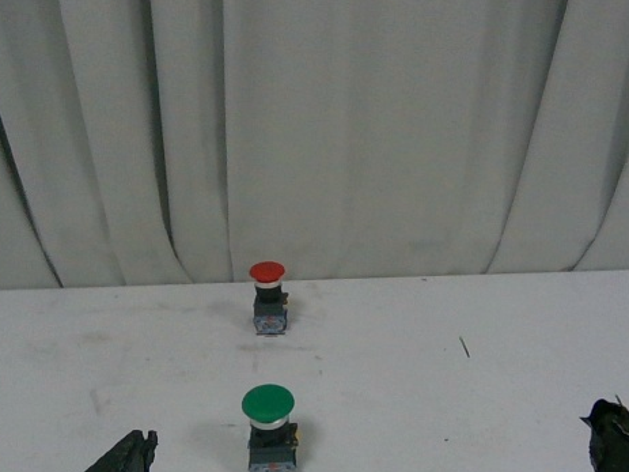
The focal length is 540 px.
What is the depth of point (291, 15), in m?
0.513
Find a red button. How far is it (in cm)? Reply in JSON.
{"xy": [268, 271], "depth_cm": 57.6}
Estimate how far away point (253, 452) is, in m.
0.398
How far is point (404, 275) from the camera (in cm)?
70.5
